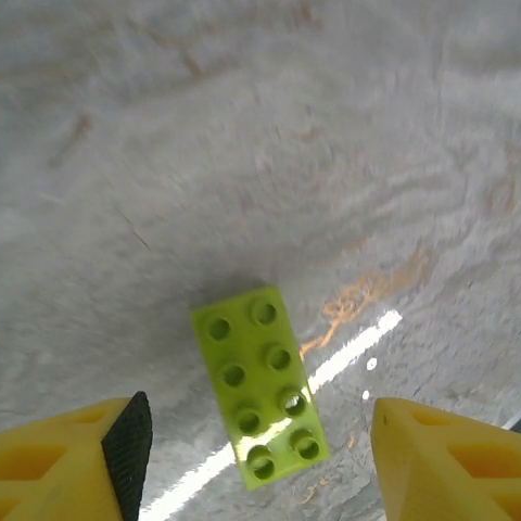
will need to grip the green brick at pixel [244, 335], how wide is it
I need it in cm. 3.0 cm, roughly.
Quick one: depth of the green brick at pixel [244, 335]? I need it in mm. Roughly 143 mm from the viewpoint.
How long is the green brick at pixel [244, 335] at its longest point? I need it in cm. I'd say 6.3 cm.
